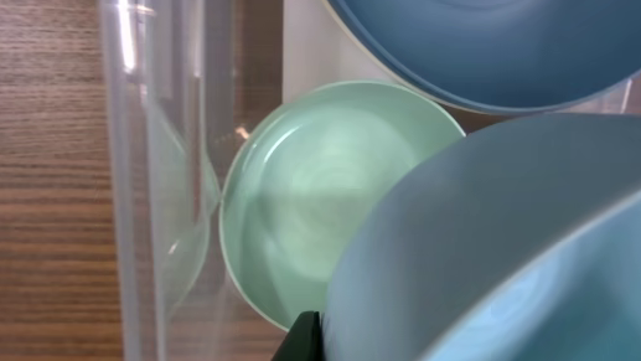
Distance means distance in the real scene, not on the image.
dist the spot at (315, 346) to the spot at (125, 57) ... 17.6 cm.
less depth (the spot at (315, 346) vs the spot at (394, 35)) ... The spot at (315, 346).
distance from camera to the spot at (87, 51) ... 19.3 cm.
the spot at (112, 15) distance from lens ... 19.1 cm.
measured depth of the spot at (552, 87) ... 18.1 cm.
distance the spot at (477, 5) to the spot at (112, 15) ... 17.5 cm.
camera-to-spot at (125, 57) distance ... 19.6 cm.
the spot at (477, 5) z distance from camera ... 19.6 cm.
